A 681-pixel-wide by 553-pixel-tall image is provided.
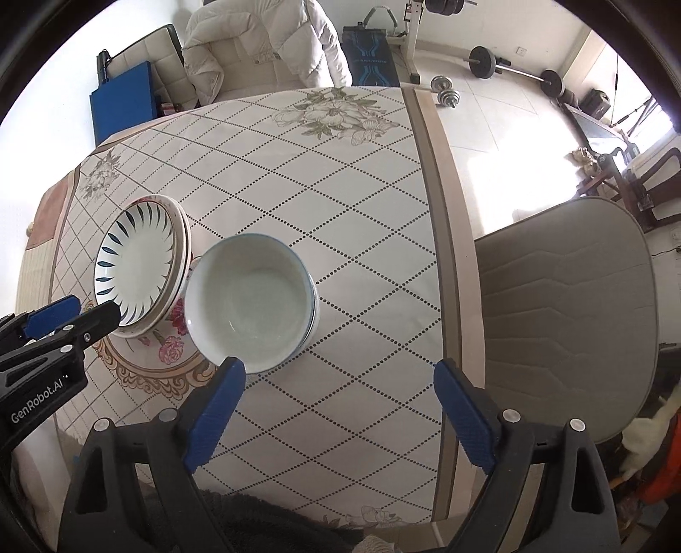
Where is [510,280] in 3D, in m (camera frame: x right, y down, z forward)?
(0.345, -0.017, 0.446)

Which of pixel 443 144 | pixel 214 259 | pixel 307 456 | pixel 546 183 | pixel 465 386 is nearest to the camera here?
pixel 465 386

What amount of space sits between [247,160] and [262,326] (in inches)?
9.85

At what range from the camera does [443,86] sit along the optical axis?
1.18 meters

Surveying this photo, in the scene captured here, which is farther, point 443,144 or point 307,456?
point 443,144

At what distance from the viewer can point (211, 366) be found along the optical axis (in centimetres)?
28.7

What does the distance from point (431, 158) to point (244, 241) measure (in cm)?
28.3

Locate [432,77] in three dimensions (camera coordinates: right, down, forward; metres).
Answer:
(0.649, -1.465, 1.281)

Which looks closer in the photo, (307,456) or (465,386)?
(465,386)

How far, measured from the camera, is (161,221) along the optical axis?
29.8cm

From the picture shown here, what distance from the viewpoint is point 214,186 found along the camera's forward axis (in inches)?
13.13

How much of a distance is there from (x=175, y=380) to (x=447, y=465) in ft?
1.21

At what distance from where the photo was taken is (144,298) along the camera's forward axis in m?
0.28

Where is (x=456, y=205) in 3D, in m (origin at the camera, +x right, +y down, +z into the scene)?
(0.156, -0.111, 0.311)

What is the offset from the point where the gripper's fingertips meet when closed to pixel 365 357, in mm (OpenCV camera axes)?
(28, 39, 153)

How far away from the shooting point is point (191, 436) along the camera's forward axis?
0.06m

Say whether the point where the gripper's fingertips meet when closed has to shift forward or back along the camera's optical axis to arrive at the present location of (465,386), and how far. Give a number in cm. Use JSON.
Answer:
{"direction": "back", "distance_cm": 4.3}

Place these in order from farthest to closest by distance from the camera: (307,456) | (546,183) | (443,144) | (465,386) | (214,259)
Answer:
(546,183)
(443,144)
(307,456)
(214,259)
(465,386)

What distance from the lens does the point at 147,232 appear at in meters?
0.30

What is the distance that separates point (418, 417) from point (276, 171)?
36.6 centimetres

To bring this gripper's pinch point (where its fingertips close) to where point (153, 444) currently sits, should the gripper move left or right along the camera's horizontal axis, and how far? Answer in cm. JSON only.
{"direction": "left", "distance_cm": 5.7}

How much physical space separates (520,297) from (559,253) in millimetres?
128

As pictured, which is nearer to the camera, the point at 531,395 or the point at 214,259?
the point at 214,259

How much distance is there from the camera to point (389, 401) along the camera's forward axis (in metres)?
0.27

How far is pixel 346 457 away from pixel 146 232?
1.336ft

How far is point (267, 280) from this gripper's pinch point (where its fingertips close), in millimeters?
155

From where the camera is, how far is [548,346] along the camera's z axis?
0.33 metres
